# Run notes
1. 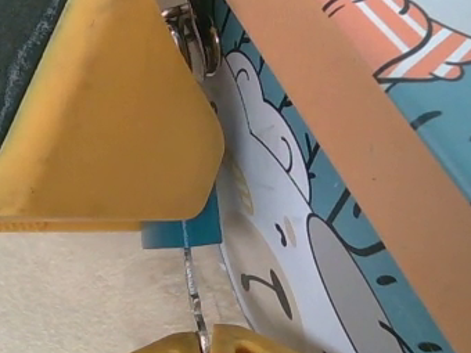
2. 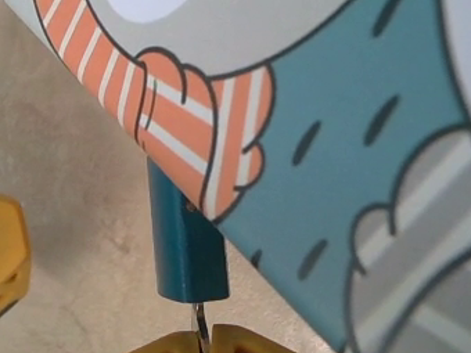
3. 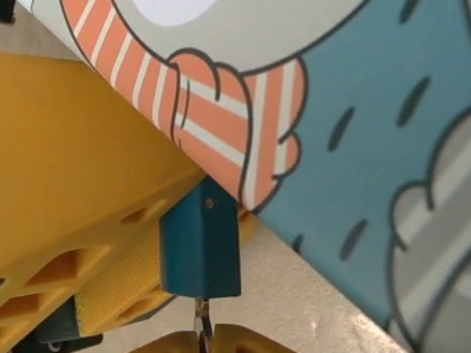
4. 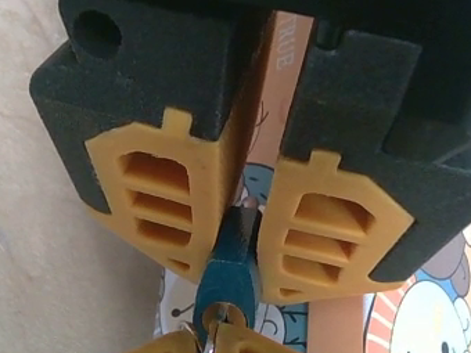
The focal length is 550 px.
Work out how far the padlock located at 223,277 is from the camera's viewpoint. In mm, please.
Seen from the camera, the padlock located at 223,277 lies at a depth of 95mm.
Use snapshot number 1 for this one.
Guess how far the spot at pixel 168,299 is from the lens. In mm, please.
From the lens, the spot at pixel 168,299 is about 161mm away.
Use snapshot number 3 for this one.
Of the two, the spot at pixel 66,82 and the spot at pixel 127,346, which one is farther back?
When the spot at pixel 66,82 and the spot at pixel 127,346 are compared by camera distance, the farther is the spot at pixel 127,346.
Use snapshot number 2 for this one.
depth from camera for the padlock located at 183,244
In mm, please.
The camera is separated from the padlock located at 183,244 by 80mm.
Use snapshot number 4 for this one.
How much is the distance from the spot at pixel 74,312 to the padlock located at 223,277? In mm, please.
The 3D distance between the spot at pixel 74,312 and the padlock located at 223,277 comes to 88mm.
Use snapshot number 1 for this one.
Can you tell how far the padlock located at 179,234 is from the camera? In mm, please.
The distance between the lens and the padlock located at 179,234 is 88mm.
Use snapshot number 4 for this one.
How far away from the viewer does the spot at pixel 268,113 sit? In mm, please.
The estimated depth of the spot at pixel 268,113 from the camera is 135mm.
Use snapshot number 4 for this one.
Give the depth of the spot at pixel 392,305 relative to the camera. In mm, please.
The spot at pixel 392,305 appears at a camera distance of 125mm.
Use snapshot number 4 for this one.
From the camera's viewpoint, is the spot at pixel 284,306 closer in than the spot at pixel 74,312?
yes
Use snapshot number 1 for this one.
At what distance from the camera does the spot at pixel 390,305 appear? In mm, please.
The camera is separated from the spot at pixel 390,305 by 71mm.
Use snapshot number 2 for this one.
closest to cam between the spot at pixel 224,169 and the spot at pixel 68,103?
Looking at the spot at pixel 224,169 and the spot at pixel 68,103, what sits nearer the lens is the spot at pixel 224,169.
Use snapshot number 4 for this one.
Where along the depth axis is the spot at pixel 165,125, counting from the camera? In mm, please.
From the lens, the spot at pixel 165,125 is about 68mm away.
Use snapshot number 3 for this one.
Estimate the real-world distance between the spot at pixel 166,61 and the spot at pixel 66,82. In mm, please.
The vector from the spot at pixel 166,61 to the spot at pixel 66,82 has a length of 27mm.
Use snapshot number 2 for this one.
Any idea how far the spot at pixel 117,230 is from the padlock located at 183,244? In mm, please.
The straight-line distance between the spot at pixel 117,230 and the padlock located at 183,244 is 102mm.
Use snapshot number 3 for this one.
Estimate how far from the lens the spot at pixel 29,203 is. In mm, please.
The spot at pixel 29,203 lies at roughly 70mm from the camera.
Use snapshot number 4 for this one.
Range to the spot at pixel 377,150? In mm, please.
In camera coordinates, the spot at pixel 377,150 has a depth of 61mm.
